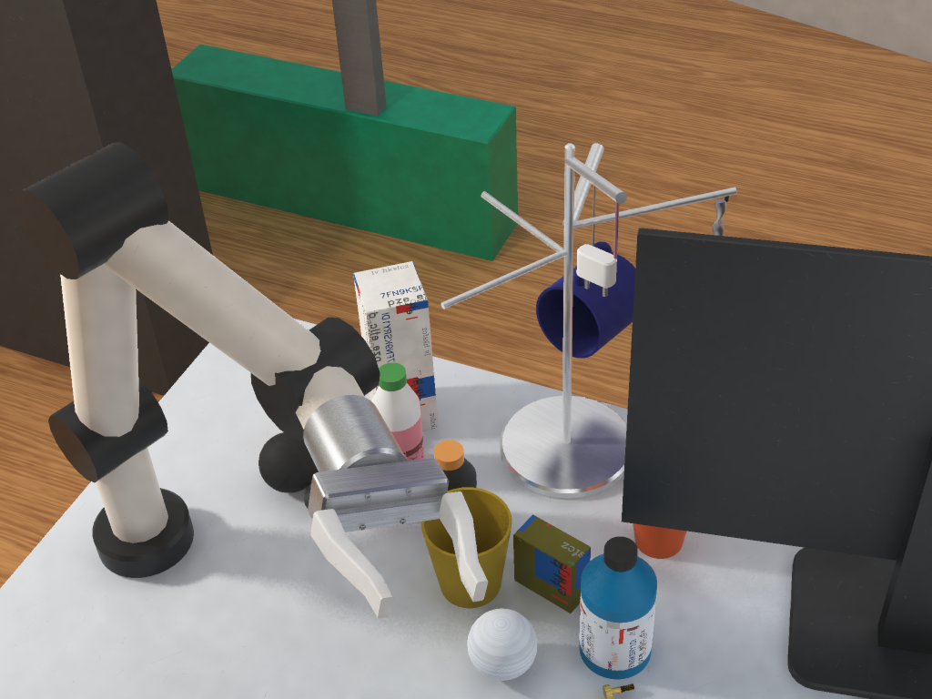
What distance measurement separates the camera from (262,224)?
338.8 cm

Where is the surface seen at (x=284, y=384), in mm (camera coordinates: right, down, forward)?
(-153, 30, 1103)

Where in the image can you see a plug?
(596,267)

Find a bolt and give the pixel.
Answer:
[615,690]

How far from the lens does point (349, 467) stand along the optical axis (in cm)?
102.3

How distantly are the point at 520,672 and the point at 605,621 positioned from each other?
0.100 metres

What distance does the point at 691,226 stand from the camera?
330.3 cm

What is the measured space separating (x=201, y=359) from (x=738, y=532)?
2.339 ft

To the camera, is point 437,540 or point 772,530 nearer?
point 772,530

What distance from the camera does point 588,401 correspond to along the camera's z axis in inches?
59.22

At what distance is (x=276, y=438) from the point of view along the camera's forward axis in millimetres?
1414

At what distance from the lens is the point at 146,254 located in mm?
1014

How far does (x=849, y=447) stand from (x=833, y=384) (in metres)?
0.075

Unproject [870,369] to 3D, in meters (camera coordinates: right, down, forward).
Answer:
(0.327, 0.017, 1.057)

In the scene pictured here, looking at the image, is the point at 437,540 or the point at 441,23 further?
the point at 441,23

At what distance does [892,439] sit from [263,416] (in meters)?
0.734

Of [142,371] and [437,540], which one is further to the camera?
[142,371]

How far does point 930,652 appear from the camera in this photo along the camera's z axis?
1.238m

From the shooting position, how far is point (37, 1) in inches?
90.18
